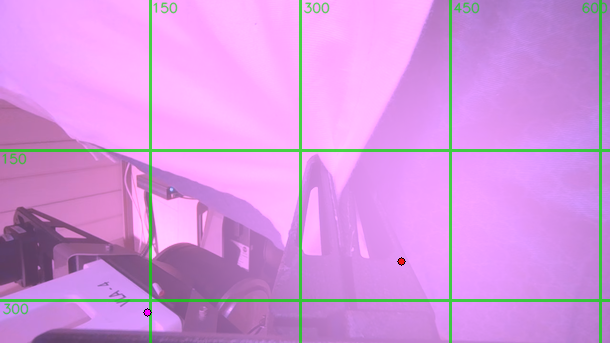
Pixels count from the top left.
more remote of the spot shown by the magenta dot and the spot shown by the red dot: the spot shown by the magenta dot
